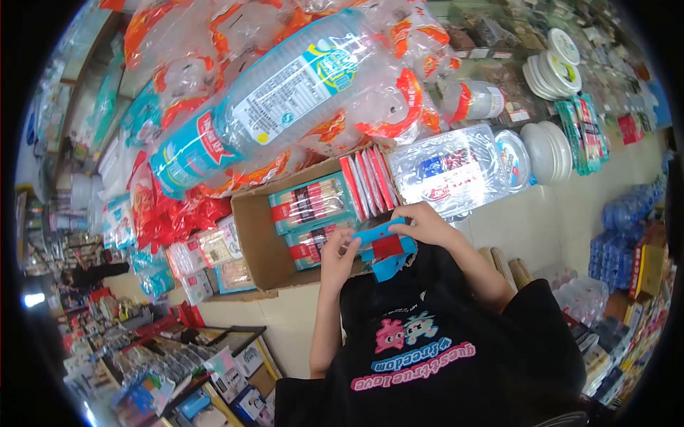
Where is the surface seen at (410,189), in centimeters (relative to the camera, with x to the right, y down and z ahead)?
(14.0, -4.5, 48.4)

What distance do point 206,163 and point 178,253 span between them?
1.734ft

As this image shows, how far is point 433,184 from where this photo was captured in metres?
0.472

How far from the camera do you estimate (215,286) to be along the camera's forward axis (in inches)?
27.08

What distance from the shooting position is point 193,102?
0.300m

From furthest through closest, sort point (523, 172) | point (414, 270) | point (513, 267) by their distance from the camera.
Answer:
point (513, 267), point (523, 172), point (414, 270)

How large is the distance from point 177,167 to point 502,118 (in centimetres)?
85.4

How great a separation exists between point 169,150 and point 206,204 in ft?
0.892

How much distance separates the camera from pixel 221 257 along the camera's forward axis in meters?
0.592

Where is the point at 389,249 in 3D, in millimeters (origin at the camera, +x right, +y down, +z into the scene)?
(71, 70, 379)

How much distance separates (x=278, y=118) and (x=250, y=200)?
396 mm

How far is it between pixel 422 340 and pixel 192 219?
64.2 cm

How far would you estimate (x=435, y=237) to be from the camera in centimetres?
33.7

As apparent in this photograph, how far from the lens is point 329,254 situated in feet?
1.198

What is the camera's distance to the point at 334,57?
0.648ft

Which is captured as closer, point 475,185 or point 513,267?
point 475,185

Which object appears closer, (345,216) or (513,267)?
(345,216)

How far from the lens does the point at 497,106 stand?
0.475m

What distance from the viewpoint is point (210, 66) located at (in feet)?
0.750

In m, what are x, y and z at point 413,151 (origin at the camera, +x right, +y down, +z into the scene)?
(0.146, -0.133, 0.475)

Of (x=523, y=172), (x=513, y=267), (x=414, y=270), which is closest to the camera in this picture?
(x=414, y=270)

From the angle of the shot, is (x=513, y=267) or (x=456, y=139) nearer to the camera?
(x=456, y=139)

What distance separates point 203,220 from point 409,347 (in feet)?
2.011
